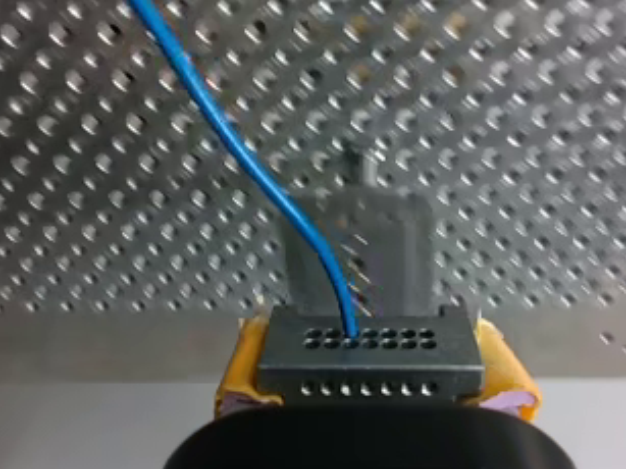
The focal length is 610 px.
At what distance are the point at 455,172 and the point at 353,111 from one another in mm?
58

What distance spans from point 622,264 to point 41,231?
0.303m

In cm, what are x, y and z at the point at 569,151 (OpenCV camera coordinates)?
(11.9, -3.8, 27.8)

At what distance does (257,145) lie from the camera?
11.41 inches

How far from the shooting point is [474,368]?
0.346 feet

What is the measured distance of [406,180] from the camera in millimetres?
294

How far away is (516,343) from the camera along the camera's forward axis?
357mm

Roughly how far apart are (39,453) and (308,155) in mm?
406

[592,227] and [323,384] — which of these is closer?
[323,384]

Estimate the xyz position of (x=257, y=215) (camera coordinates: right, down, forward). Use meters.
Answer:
(-0.028, -0.010, 0.314)

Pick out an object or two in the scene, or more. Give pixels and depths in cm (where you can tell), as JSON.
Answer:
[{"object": "blue cable", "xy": [233, 145]}, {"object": "dark grey connector", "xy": [370, 351], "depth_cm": 11.0}, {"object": "blurred grey fixture", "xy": [355, 245]}]

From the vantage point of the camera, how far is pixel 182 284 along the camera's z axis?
345 mm

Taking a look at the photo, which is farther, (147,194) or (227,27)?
(147,194)

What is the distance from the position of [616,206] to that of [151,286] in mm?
250

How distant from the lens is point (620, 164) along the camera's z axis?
0.279 m

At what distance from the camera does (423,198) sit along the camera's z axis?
299 mm

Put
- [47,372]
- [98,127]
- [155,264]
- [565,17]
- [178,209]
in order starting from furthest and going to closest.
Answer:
[47,372]
[155,264]
[178,209]
[98,127]
[565,17]

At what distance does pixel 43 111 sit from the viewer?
28.7cm
